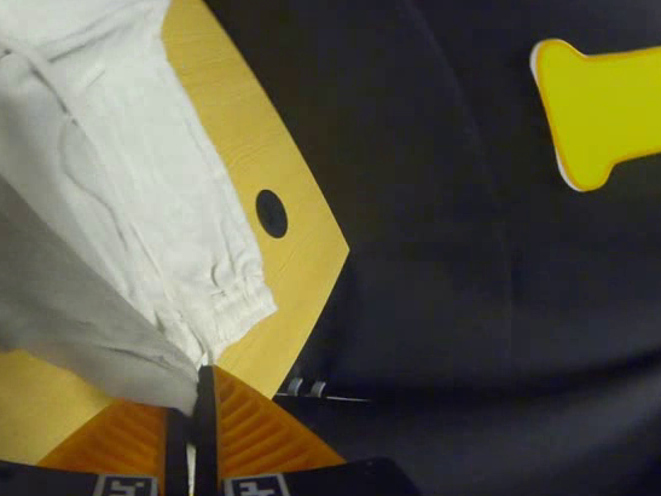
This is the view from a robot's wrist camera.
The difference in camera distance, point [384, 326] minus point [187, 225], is 29 cm.
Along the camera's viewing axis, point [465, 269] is 51 cm out.
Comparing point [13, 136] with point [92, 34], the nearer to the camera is point [13, 136].
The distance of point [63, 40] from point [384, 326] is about 55 cm.
